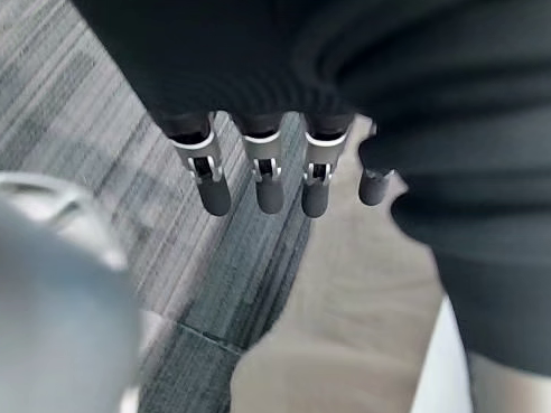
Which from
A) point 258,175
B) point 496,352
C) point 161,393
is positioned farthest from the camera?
point 161,393

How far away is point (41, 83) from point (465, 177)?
1.989 feet

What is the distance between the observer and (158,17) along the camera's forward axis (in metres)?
0.068

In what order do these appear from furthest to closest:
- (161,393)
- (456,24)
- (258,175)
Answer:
(161,393) > (258,175) > (456,24)

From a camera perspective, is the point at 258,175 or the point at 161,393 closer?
the point at 258,175

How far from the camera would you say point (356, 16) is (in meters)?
0.056

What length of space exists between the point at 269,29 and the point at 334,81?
0.016m

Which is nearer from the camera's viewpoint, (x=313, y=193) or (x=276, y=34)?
(x=276, y=34)

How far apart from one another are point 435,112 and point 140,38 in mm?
61

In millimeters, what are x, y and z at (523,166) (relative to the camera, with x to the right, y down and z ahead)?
(40, -6, 54)

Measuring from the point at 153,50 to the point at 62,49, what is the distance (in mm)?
580

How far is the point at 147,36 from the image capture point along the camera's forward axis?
0.073 meters

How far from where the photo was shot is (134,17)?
2.73 inches

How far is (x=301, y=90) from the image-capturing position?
0.265 feet

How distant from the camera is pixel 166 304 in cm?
49.2

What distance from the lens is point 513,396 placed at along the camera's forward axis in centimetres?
7.1

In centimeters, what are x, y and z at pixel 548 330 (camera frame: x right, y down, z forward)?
(5.2, 2.4, 6.2)

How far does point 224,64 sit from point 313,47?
0.022 m

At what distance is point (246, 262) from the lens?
1.827ft

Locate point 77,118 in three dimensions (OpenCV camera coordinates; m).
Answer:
(-0.289, -0.128, 0.514)

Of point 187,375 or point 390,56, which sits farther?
point 187,375

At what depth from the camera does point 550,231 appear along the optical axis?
5.5 cm
